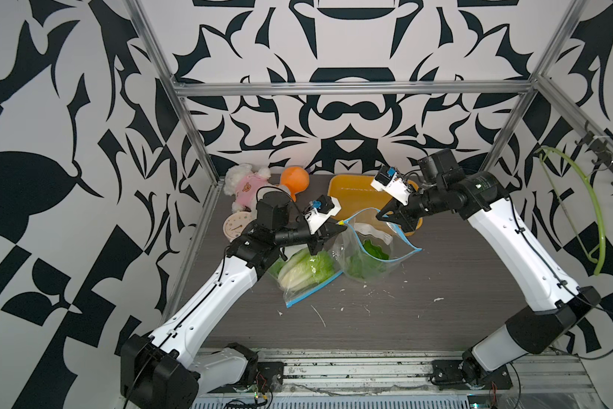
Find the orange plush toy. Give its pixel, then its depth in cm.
(296, 178), 112.2 cm
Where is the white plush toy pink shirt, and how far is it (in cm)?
(243, 182), 108.6 cm
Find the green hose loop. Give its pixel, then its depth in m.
(601, 249), 0.675 m
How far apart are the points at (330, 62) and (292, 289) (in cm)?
72.0
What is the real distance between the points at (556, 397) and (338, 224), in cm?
72.6
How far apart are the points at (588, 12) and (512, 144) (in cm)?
42.6
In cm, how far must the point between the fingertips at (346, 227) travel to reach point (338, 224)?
3.4
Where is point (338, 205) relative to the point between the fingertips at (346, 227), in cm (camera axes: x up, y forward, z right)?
5.4, -8.9, -2.0
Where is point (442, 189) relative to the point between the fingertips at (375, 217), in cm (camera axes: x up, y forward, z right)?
5.9, -15.8, 10.8
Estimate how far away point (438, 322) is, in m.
0.85
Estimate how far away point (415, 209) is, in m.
0.60
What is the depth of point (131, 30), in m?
0.79
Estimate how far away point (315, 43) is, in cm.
86.1
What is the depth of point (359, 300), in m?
0.88
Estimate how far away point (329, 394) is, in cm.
72.6
